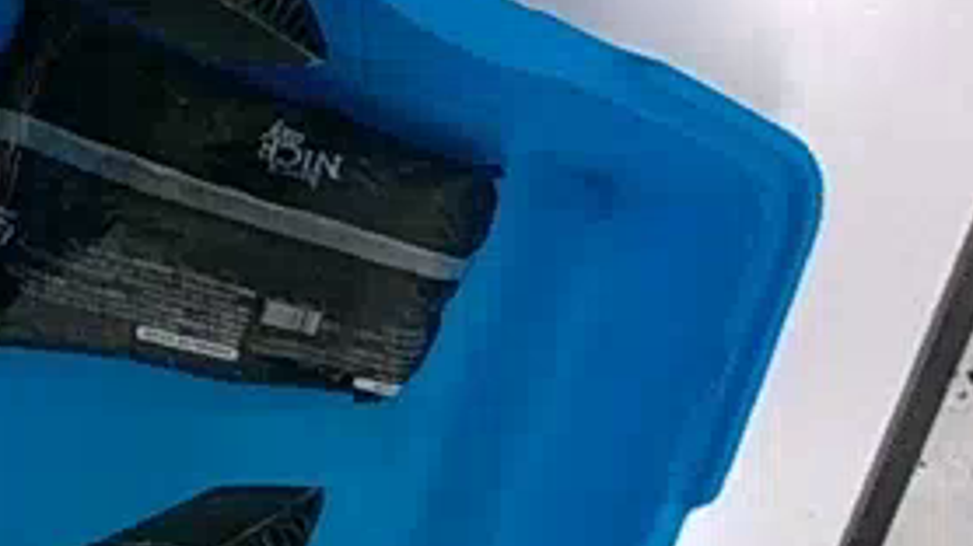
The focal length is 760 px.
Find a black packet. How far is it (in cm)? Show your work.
Pixel: (236, 243)
Edge pixels: (151, 361), (261, 92)
Size in pixels = sqrt((261 - 151)**2 + (361 - 92)**2) = 291 px
Real size ~ 7.6 cm
Depth = focal length * real size / size in pixels = 760 * 7.6 / 291 = 19.8 cm
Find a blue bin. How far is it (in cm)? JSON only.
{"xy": [519, 481], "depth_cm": 28.5}
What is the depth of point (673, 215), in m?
0.260
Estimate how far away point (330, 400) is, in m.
0.255
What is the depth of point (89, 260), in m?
0.183
